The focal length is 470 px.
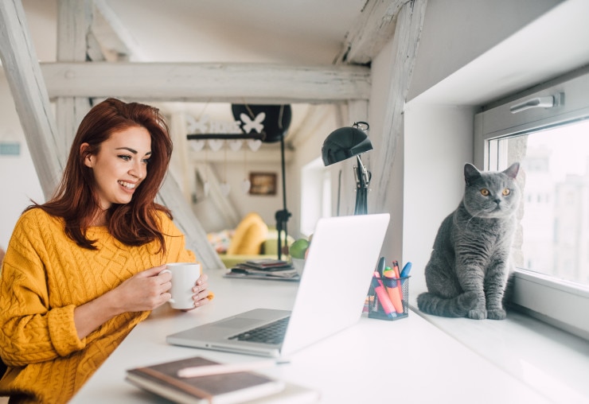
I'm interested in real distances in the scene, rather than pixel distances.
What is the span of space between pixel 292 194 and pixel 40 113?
5580mm

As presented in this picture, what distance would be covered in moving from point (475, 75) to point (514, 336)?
0.64 metres

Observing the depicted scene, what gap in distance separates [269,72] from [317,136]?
2306 mm

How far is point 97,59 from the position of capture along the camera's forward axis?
2301 mm

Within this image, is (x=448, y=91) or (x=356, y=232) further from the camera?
(x=448, y=91)

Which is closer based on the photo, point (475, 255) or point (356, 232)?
point (356, 232)

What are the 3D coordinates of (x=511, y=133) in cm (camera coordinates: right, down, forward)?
(61, -19, 133)

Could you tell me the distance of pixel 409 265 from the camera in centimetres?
116

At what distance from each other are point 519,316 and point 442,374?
1.90ft

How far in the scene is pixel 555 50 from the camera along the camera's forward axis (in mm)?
979

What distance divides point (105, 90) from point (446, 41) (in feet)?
5.05

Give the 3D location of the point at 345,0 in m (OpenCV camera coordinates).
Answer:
(0.19, -0.77, 1.81)

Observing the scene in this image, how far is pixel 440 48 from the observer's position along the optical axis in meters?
1.29

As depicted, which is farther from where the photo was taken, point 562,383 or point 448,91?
point 448,91

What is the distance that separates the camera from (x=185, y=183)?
645 cm

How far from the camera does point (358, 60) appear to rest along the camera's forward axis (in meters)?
2.14

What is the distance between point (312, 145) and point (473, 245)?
370 centimetres

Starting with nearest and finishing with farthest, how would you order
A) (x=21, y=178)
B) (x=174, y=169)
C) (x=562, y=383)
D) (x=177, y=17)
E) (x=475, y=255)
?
1. (x=562, y=383)
2. (x=475, y=255)
3. (x=177, y=17)
4. (x=21, y=178)
5. (x=174, y=169)

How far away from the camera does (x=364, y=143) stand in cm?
128

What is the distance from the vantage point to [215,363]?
2.18 ft

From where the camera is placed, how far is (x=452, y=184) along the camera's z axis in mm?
1608

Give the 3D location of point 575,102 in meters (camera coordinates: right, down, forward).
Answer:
(0.62, -0.22, 1.06)

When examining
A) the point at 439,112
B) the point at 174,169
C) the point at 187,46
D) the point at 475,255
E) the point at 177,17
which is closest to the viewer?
the point at 475,255
